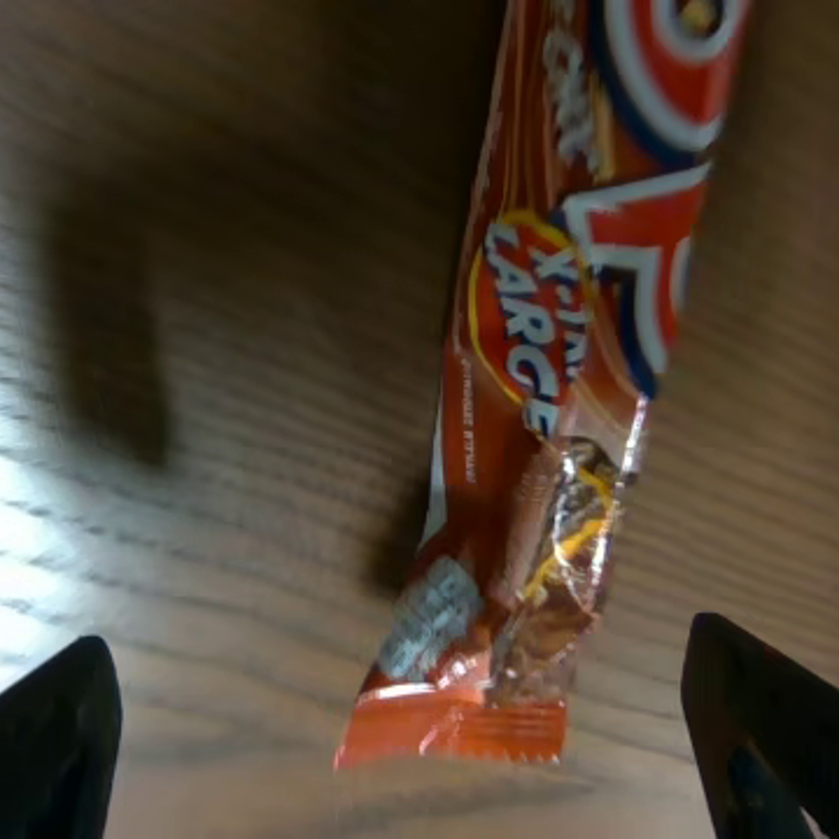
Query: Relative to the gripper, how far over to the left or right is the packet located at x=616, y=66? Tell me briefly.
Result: 27 mm to the right, more or less.
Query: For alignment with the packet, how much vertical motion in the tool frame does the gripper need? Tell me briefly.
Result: Target offset 72 mm up.
